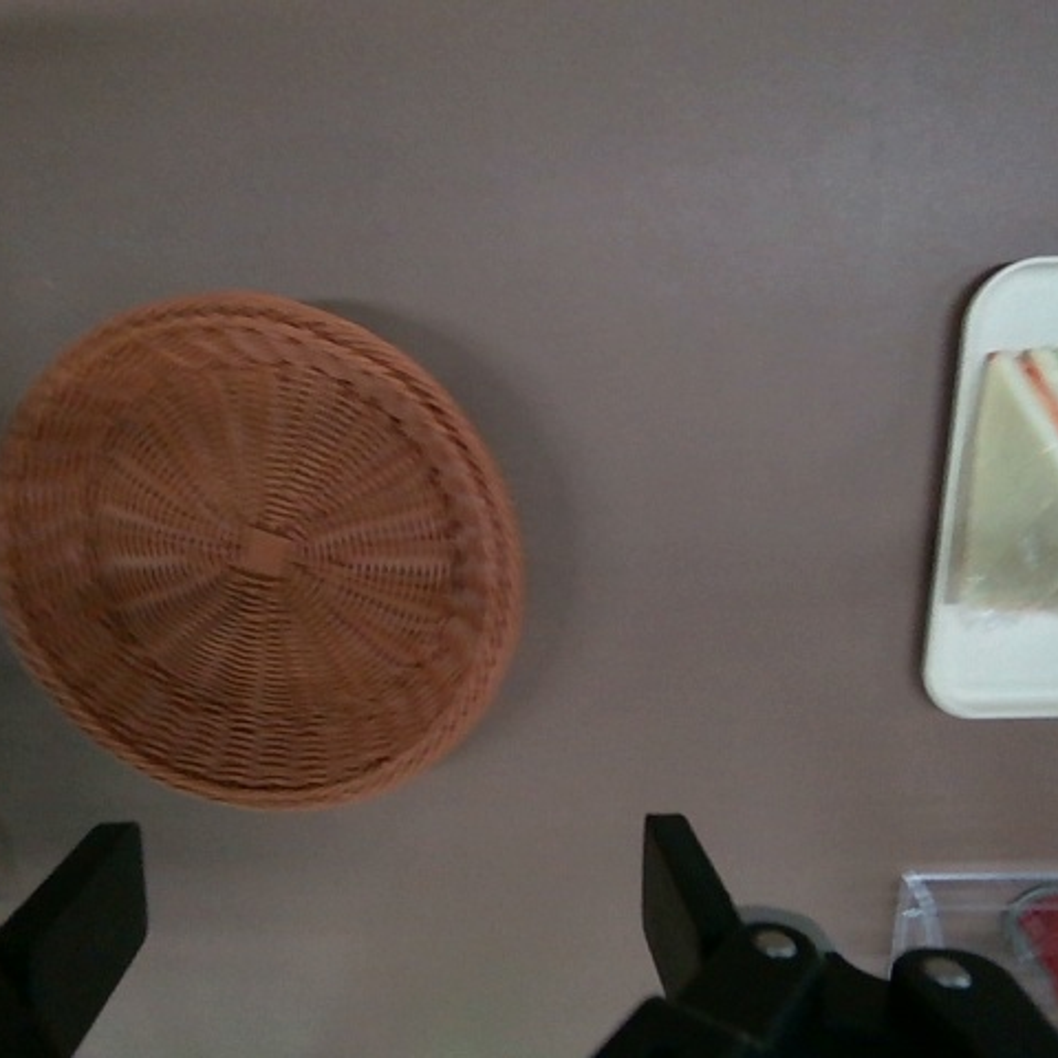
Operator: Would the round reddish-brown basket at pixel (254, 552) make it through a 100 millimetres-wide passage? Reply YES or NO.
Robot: NO.
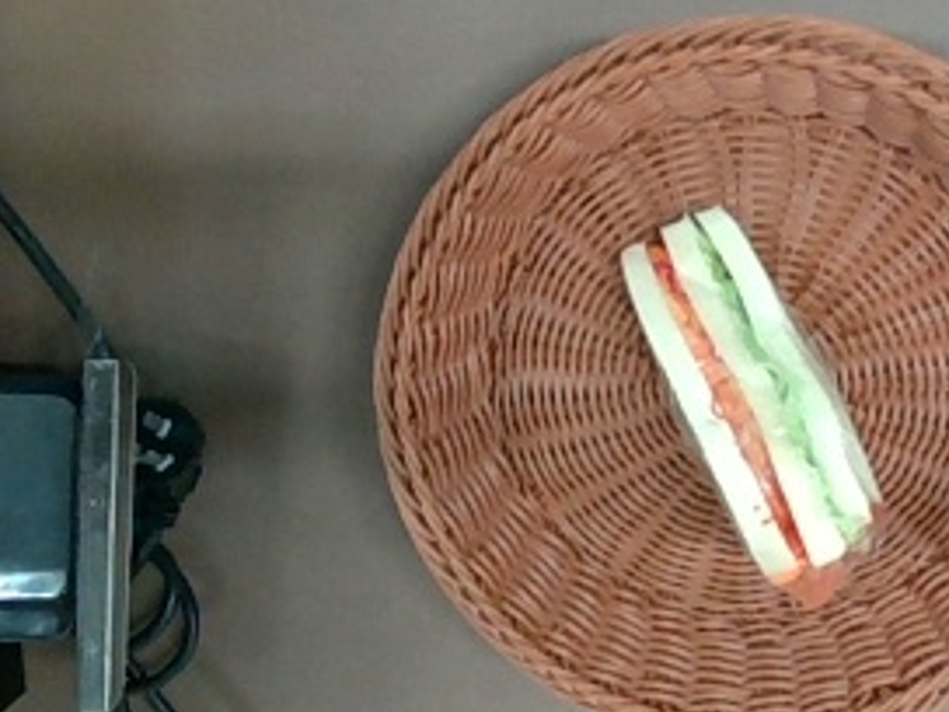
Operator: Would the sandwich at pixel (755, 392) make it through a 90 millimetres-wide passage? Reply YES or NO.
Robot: YES.
